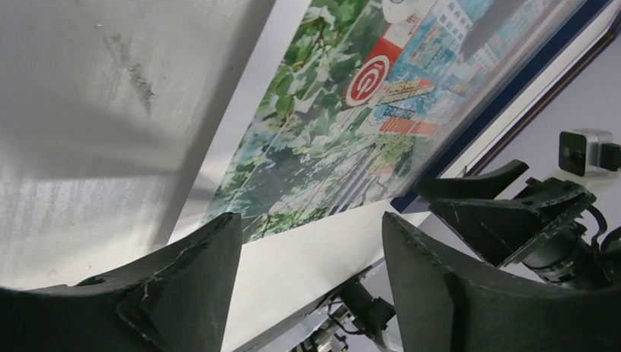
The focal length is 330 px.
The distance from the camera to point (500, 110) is 0.389 m.
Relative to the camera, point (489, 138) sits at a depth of 0.604 m.
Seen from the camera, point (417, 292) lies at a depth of 0.098 m.
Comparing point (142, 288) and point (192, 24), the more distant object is point (192, 24).
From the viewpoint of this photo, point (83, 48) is 0.078 m away.
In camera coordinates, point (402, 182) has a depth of 0.385 m.
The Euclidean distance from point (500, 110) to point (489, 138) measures 0.239 m.
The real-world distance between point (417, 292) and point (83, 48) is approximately 0.110 m.
